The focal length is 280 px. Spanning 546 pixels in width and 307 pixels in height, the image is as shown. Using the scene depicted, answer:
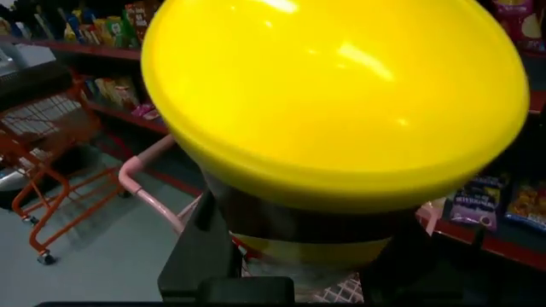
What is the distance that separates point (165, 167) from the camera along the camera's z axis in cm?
196.2

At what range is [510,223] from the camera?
75.5 centimetres

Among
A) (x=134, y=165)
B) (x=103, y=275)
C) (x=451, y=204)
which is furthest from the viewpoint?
(x=103, y=275)

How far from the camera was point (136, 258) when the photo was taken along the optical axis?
155.9 cm

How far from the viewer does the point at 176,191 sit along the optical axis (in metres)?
1.878

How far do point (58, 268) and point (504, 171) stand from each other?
87.36 inches

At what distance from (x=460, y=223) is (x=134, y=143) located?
223.9cm

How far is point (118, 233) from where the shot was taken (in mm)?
1707

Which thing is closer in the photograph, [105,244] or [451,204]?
[451,204]

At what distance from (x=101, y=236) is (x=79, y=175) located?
74.5 cm

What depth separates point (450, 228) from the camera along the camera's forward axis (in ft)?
2.593

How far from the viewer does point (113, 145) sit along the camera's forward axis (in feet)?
7.674

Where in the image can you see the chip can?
[333, 102]

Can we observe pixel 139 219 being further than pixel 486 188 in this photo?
Yes

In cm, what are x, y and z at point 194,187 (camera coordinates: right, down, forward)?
(-50.9, 17.2, 176.2)

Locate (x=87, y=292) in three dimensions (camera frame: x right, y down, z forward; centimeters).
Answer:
(-101.2, 71.0, 147.9)

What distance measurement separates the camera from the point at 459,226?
778 mm

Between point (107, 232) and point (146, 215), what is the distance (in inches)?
10.11
